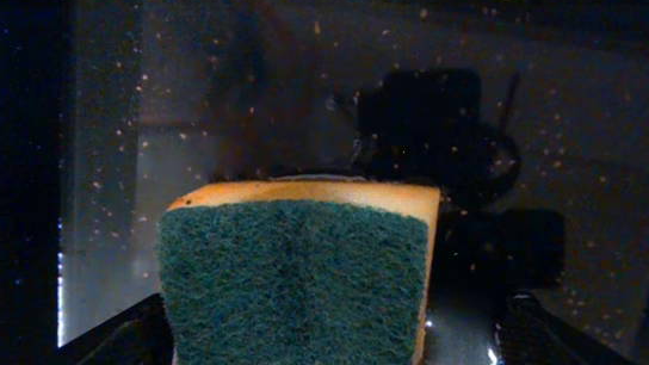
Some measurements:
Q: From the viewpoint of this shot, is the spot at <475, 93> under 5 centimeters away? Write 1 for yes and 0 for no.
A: 0
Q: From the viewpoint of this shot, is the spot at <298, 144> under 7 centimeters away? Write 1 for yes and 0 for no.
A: 0
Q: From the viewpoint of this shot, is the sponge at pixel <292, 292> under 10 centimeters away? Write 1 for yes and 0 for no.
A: 1
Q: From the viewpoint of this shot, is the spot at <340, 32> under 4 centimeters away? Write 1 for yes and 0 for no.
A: 0
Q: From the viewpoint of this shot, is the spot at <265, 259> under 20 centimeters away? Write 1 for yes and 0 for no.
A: 1
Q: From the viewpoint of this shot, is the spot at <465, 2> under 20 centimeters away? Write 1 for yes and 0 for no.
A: 1
